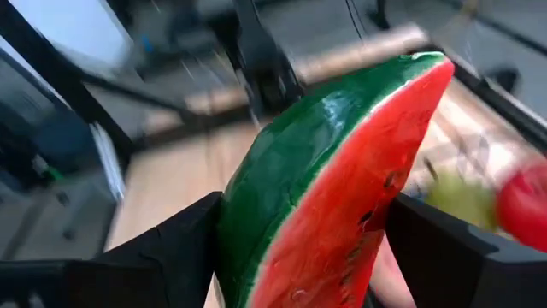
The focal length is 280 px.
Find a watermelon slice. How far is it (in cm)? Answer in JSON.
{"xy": [333, 183], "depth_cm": 7.0}
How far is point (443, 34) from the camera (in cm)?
219.8
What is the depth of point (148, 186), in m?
0.567
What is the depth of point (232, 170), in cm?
53.5
